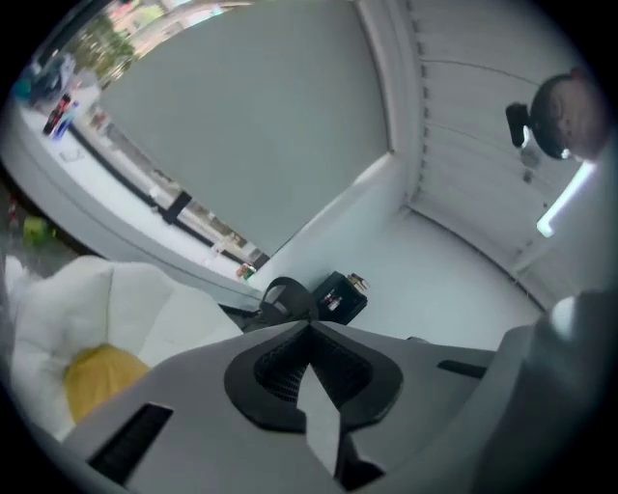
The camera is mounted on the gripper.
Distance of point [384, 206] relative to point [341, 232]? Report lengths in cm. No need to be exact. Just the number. 88
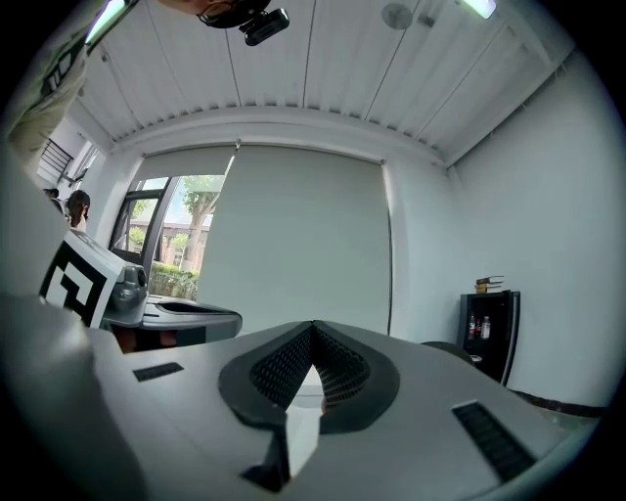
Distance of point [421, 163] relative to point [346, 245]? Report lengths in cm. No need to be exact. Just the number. 158
